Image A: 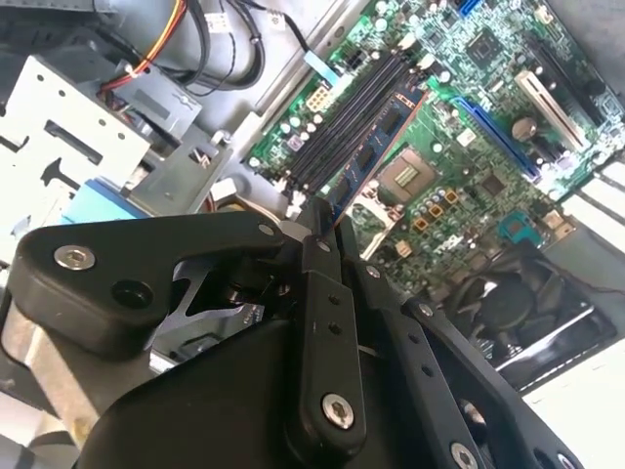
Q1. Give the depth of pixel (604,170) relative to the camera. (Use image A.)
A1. approx. 0.340 meters

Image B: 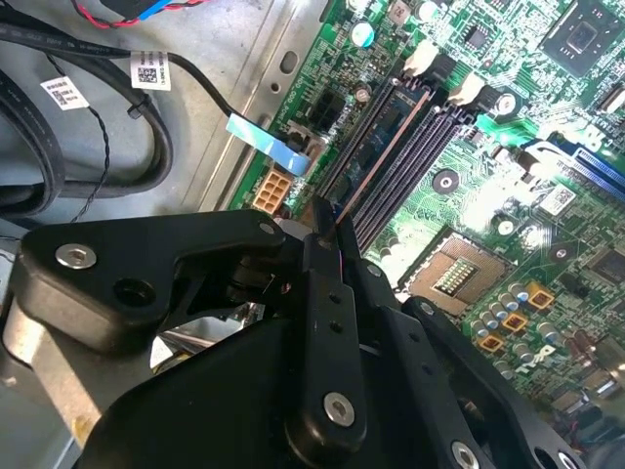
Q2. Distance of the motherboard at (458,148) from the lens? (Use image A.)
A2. approx. 0.334 meters

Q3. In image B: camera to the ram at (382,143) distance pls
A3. approx. 0.161 meters

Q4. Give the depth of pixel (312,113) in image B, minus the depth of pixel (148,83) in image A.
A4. -0.114 meters

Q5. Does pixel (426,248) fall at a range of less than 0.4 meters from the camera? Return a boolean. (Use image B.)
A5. true

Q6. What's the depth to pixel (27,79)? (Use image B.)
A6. approx. 0.163 meters

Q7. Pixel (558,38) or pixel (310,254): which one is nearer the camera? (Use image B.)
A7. pixel (310,254)

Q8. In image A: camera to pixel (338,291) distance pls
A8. approx. 0.095 meters

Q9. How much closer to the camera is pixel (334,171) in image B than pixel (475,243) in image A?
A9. 0.213 meters

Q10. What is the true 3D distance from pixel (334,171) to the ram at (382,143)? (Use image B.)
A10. approx. 0.023 meters

